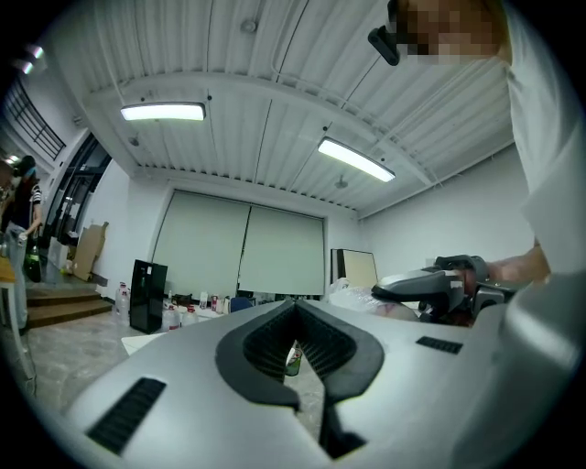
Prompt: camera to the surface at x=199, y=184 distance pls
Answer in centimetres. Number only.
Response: 246.1

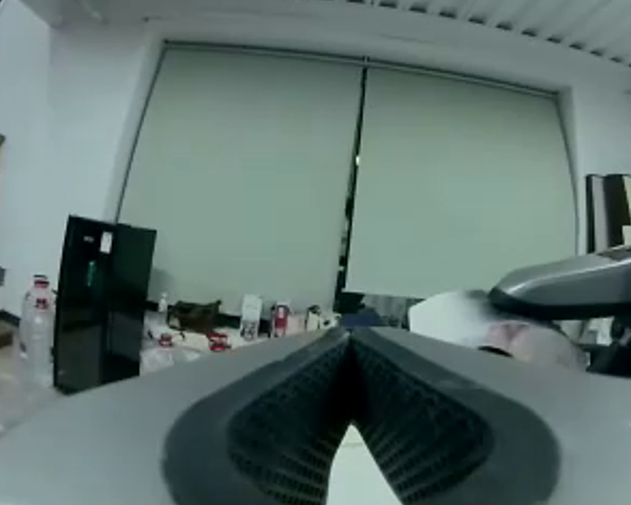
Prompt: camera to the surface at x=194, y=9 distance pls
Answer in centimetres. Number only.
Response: 209.9

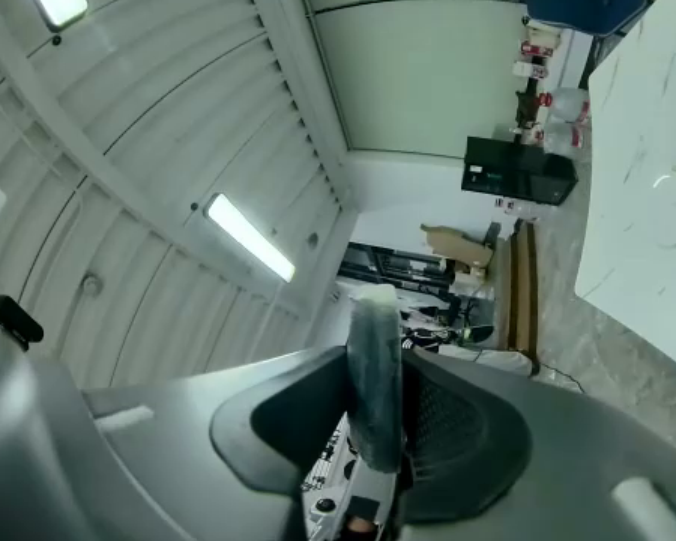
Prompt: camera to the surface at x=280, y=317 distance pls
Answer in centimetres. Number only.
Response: 303.9

